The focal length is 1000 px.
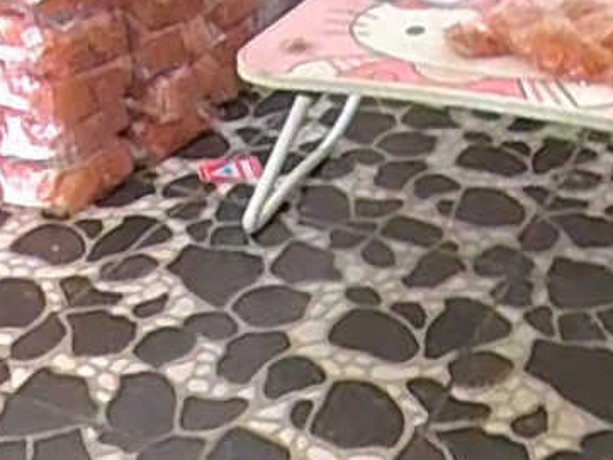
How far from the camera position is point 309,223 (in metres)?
1.099

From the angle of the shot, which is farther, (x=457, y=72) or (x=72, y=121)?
(x=72, y=121)

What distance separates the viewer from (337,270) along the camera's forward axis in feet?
3.391

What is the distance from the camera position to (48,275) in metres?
1.026

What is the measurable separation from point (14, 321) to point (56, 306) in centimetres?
4.5

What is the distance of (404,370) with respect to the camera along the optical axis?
0.907m

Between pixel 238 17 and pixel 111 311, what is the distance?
45.1cm

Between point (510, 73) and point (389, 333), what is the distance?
0.266 metres

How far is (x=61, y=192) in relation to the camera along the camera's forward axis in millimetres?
1103

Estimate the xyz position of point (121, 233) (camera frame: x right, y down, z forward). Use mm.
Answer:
(-204, 4, 1091)

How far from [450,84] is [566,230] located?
30.0 cm

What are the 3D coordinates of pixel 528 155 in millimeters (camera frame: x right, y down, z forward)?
(261, -87, 1183)

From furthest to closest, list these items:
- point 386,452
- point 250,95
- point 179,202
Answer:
point 250,95 > point 179,202 > point 386,452

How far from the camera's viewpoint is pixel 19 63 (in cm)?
101.9

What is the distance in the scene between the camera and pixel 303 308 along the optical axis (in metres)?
0.995

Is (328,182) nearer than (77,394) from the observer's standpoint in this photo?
No

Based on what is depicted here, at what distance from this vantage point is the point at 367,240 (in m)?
1.077

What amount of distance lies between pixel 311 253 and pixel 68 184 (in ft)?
0.934

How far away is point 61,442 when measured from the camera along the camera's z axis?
33.31 inches

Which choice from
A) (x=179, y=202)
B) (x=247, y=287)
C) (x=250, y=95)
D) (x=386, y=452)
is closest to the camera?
(x=386, y=452)

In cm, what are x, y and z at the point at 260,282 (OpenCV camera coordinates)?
(-4.7, 5.4, 102.3)

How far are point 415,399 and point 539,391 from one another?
110 millimetres

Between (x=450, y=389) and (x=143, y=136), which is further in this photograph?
(x=143, y=136)
